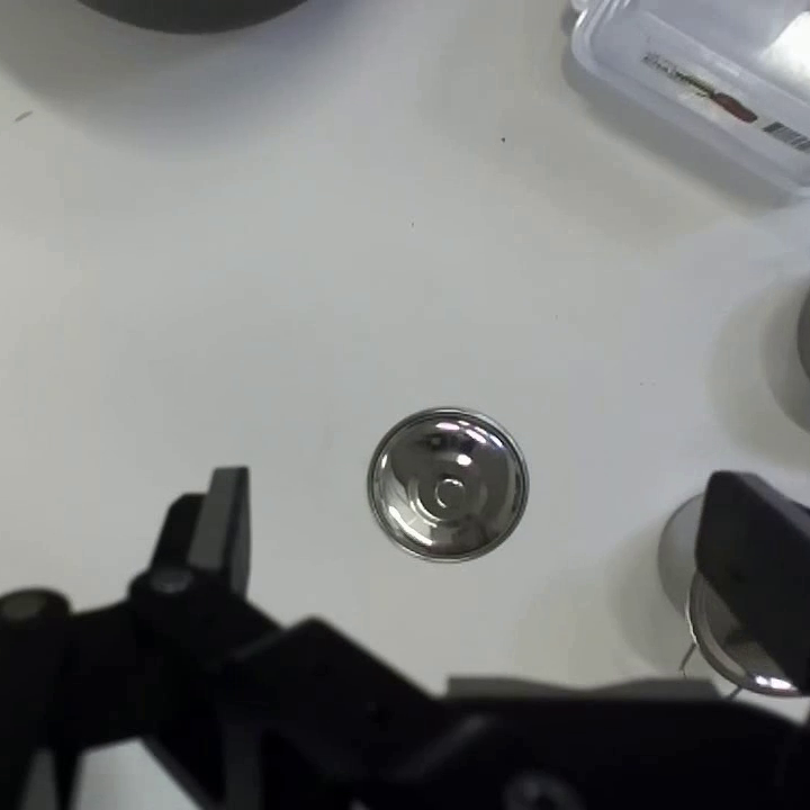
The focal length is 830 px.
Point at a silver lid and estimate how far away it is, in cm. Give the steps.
Pixel: (447, 495)
Opposite edges: (367, 485), (528, 485)
Span in the image = 528 - 367 = 161 px
Real span ≈ 9.5 cm
Depth = focal length · real span / span in the image = 830 · 9.5 / 161 = 49.0 cm
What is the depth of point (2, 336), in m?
0.519
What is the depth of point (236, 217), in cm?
49.2
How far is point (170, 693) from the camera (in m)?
0.114
